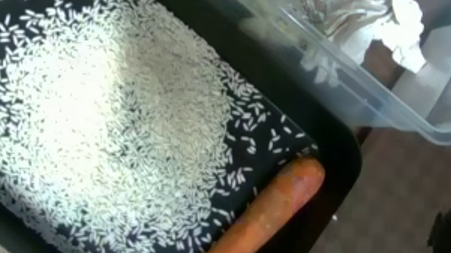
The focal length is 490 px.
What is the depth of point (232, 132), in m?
0.343
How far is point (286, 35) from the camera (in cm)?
29.4
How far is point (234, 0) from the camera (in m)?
0.299
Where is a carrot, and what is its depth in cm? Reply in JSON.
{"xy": [255, 229], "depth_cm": 31.5}
